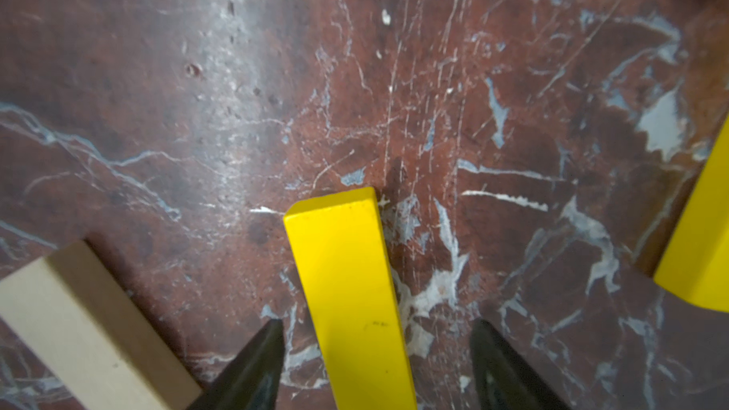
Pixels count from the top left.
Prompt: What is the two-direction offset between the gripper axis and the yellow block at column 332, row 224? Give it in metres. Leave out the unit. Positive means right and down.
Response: (-0.014, -0.037)

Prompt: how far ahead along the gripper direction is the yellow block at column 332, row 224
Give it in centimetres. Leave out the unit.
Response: 0.7

